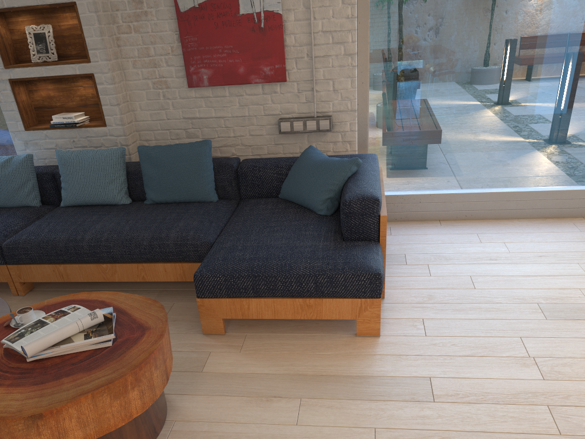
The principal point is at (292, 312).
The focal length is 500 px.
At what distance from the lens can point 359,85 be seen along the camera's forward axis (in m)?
3.63

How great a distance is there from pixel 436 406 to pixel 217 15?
3.00m

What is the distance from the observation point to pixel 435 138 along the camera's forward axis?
3813 millimetres

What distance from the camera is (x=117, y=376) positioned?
1812mm

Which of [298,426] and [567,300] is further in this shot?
[567,300]

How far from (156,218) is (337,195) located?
121 cm

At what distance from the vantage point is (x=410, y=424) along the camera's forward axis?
2119mm

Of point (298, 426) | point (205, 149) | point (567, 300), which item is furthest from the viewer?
point (205, 149)

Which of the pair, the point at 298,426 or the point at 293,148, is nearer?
the point at 298,426

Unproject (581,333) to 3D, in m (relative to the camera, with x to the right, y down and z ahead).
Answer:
(1.51, 0.11, 2.60)

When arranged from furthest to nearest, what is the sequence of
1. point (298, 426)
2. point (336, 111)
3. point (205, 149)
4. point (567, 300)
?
point (336, 111), point (205, 149), point (567, 300), point (298, 426)

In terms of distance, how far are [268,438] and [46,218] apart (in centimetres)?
244

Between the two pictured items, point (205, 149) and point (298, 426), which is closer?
point (298, 426)

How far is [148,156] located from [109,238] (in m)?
0.73

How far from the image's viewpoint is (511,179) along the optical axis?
390 cm

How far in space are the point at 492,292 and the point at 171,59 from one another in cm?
281

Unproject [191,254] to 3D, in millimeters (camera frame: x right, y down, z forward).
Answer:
(-621, -356, 3070)

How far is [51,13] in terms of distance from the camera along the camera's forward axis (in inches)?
142

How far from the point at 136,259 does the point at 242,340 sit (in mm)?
940

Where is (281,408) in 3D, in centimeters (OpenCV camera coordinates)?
(-5, 44, 226)

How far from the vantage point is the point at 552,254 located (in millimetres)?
3411

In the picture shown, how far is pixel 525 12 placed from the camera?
131 inches

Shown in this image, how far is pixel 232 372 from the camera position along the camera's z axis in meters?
2.52
